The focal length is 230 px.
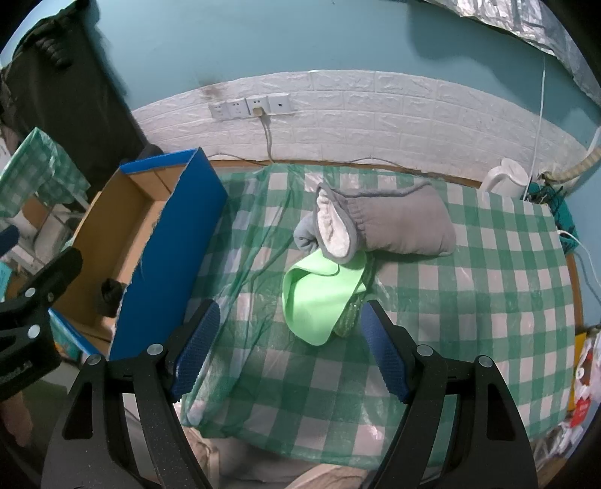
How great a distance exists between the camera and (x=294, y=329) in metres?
0.243

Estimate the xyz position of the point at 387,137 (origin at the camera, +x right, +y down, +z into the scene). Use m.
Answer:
(0.340, -0.372, 0.710)

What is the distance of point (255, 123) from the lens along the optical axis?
812mm

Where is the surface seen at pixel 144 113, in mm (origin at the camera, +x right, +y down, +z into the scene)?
(-710, -633, 833)

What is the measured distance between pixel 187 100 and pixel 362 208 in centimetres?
90.9

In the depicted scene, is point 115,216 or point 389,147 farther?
point 389,147

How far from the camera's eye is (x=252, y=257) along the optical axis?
0.301 meters

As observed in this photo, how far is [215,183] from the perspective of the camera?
1.121 ft

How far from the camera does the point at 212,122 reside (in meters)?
0.843

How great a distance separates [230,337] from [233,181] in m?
0.262

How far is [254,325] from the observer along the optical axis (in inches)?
10.28

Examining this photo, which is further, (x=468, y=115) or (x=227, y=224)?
(x=468, y=115)

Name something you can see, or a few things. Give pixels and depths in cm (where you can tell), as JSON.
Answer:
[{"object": "white kettle", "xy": [505, 180]}, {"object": "grey fleece-lined slipper", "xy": [394, 222], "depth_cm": 23.1}, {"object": "light green cloth", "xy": [319, 297], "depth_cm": 25.6}]

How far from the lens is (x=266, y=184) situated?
36.1 centimetres

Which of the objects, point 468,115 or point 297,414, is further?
point 468,115

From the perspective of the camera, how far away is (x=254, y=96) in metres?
0.704

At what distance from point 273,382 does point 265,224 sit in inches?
8.19

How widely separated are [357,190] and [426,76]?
0.575 metres
